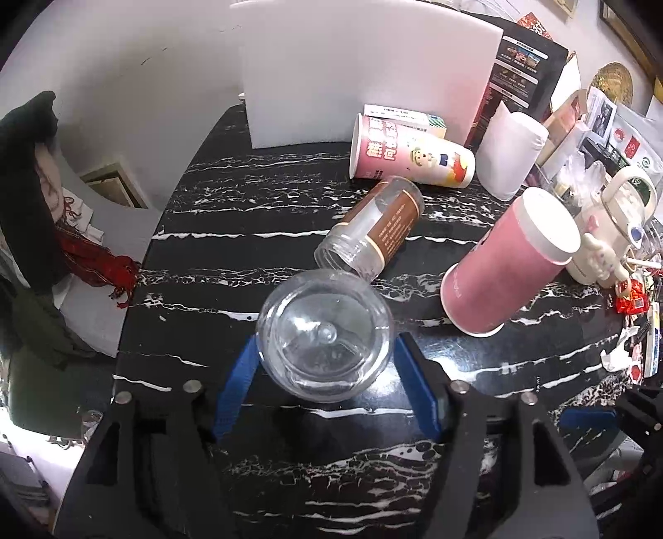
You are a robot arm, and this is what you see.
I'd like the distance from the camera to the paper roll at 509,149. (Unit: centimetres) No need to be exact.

That's 26 centimetres.

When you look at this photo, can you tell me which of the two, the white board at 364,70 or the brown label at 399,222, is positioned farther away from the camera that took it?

The white board sits farther back.

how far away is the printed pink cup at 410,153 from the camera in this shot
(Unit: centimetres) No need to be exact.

Estimated at 27 centimetres.

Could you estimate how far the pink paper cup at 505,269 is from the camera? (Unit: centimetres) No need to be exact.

The camera is 15 centimetres from the pink paper cup at 505,269.

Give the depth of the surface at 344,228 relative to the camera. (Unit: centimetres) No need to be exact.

22 centimetres, roughly.

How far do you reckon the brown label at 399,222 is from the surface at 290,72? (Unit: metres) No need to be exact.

0.26 metres

